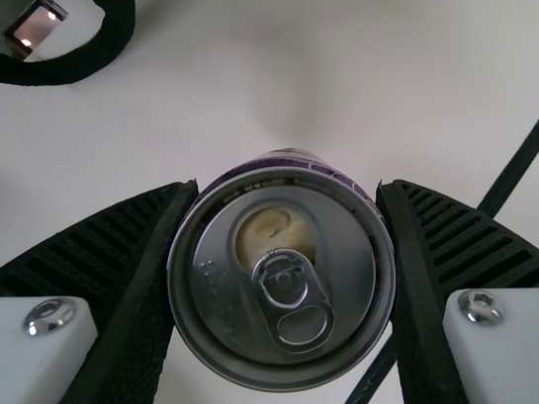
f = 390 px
### How wide is the can where the fingers would close on it? (Unit: mm)
Around 56mm, I'd say.

### How far back from the lens is the can? (Unit: mm)
Around 92mm.

